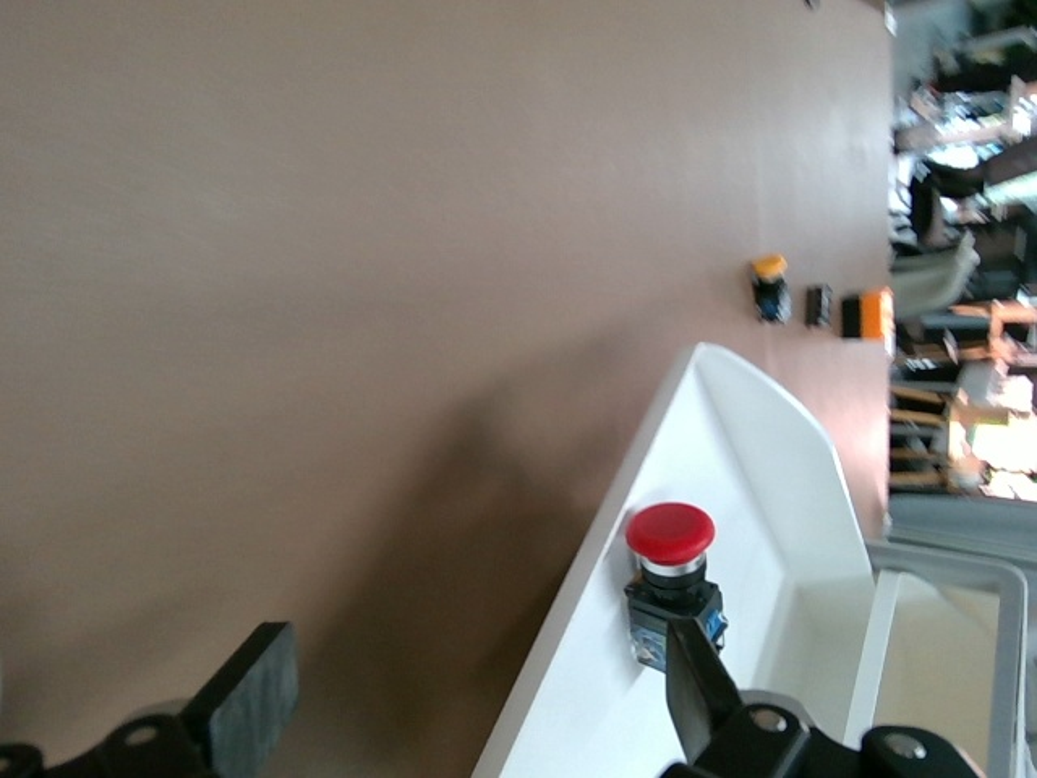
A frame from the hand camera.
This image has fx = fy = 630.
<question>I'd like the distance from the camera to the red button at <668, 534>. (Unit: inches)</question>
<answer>Looks like 11.5 in.</answer>
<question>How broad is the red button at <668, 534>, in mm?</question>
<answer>The red button at <668, 534>: about 40 mm.</answer>
